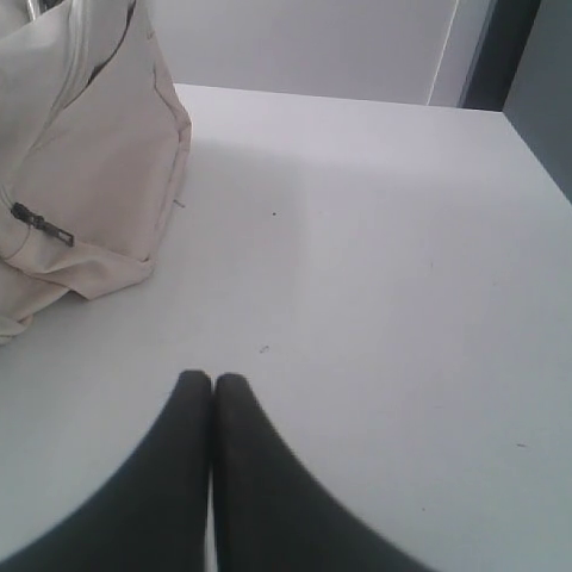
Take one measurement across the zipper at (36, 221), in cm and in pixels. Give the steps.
Real size: about 4.2 cm
Opposite edges: (12, 207), (74, 244)
Size in pixels = sqrt((74 - 12)^2 + (244 - 207)^2) = 72 px
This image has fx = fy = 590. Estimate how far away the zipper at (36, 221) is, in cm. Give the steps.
Depth = focal length * real size / size in pixels = 590 * 4.2 / 72 = 34.4 cm
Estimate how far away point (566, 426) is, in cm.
32.0
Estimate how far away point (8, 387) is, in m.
0.324
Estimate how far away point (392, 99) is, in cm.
109.8
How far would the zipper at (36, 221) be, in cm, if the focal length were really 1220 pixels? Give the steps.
Depth = focal length * real size / size in pixels = 1220 * 4.2 / 72 = 71.2 cm
